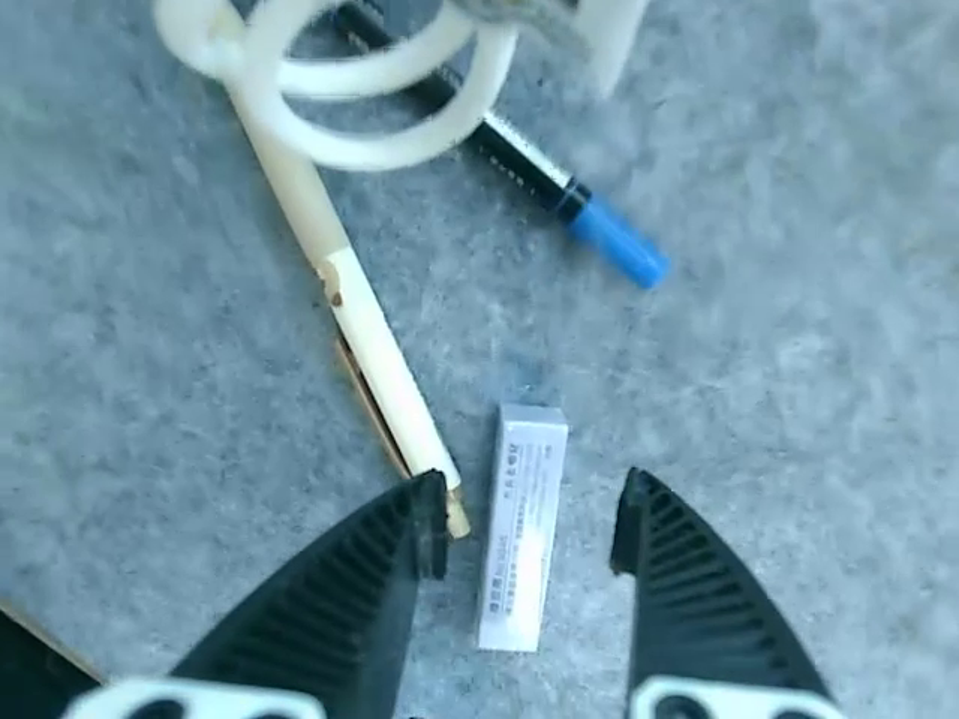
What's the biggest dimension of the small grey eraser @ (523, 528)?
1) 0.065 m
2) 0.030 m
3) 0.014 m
1)
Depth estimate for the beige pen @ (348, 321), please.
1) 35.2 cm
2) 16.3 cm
2)
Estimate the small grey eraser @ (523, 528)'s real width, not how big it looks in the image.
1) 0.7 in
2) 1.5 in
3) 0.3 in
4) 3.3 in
1)
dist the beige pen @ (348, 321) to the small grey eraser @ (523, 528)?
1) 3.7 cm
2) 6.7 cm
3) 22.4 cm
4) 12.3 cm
2)
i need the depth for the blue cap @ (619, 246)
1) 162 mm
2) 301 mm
1)
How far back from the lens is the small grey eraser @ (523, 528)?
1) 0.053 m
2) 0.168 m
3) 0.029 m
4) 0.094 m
2)
